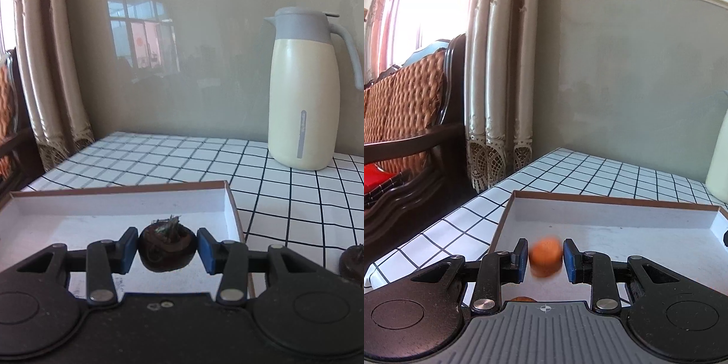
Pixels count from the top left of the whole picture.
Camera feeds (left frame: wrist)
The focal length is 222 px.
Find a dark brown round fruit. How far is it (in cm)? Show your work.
Pixel: (167, 250)
Opposite edges: (139, 252), (196, 236)
Span in pixels = √((196 − 139)² + (252 − 236)²) = 59 px
Actual span ≈ 3.4 cm
Depth = focal length × actual span / span in pixels = 222 × 3.4 / 59 = 12.8 cm
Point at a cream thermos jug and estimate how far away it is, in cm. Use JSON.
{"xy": [305, 97], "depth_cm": 27.0}
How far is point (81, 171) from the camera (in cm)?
43.5
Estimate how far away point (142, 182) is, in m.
0.365
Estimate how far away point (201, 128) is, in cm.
51.7
